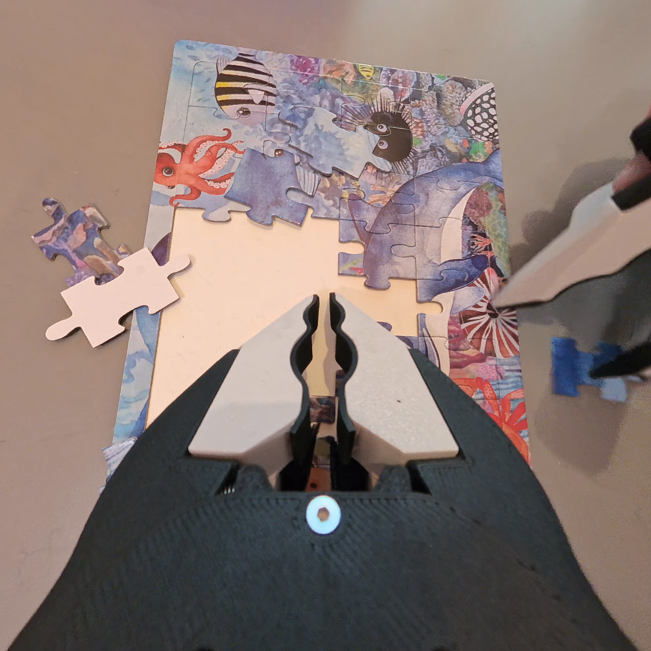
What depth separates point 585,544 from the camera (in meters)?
0.144

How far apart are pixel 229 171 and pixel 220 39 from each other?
0.319 feet

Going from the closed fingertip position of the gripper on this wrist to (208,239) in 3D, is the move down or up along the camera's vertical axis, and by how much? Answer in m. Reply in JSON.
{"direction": "up", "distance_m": 0.033}

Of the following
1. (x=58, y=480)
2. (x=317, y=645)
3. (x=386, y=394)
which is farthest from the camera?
(x=58, y=480)

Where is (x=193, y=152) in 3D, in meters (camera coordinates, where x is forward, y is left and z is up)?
(0.162, 0.078, 0.103)

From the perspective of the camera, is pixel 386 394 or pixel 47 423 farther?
pixel 47 423

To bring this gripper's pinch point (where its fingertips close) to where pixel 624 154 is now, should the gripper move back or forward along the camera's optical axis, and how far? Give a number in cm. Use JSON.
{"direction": "forward", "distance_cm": 4.3}

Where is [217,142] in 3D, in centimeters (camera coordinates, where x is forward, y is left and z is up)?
(16.4, 6.5, 11.0)

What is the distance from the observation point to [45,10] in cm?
16.8

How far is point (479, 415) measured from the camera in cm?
7.2

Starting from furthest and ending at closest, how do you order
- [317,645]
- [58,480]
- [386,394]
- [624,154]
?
[624,154] → [58,480] → [386,394] → [317,645]

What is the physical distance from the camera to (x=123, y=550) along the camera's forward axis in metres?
0.048

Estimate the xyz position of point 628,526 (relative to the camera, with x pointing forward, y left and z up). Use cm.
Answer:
(14.8, -16.4, -10.9)

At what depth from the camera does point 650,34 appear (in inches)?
8.66

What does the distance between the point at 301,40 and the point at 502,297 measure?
0.699 feet

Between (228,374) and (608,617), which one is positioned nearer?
(608,617)

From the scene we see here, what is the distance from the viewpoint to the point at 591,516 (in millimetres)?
147

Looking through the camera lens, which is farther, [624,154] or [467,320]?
[624,154]

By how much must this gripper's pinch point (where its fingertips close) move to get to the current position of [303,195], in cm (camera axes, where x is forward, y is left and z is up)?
(1.2, 1.3, 6.2)

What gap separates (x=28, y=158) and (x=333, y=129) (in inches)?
6.83

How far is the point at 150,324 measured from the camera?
142mm

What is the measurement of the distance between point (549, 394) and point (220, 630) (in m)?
0.187

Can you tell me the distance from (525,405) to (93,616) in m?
0.187

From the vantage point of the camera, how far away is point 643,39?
21.8 centimetres

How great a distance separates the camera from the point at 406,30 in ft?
0.641

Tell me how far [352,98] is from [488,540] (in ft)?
0.752

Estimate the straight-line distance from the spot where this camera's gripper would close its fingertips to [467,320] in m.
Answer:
0.085
